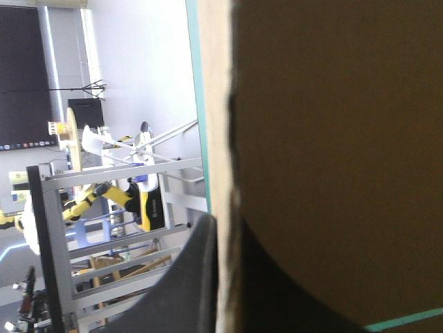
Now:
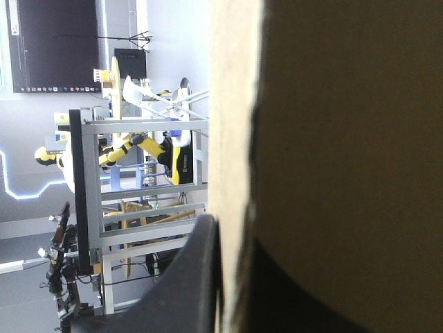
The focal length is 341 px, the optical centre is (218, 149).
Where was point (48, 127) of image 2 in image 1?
[3, 188]
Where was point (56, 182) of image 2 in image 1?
[16, 246]
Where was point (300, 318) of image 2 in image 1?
on the gripper
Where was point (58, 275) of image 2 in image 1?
out of view
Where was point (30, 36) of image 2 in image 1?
out of view
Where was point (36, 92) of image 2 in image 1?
out of view
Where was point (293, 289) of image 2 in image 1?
on the gripper
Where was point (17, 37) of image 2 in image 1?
out of view
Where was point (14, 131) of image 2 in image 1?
out of view
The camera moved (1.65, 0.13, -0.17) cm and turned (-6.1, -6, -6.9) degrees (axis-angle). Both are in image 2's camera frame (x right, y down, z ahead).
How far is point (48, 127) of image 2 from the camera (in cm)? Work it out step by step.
Match in image 1: (3, 188)
Lens distortion: small
With the camera's turn undone = (3, 188) rotated by (6.1, 6, 6.9) degrees = (50, 128)
Shift in x = 50 - 48 = 2 px, too small to triangulate
Estimated depth ≈ 396.4 cm
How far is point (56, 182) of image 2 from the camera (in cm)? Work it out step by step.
Match in image 1: (16, 246)
Lens distortion: small
With the camera's turn undone = (16, 246) rotated by (6.1, 6, 6.9) degrees = (58, 183)
Shift in x = 58 - 56 = 2 px, too small to triangulate
Estimated depth ≈ 409.6 cm
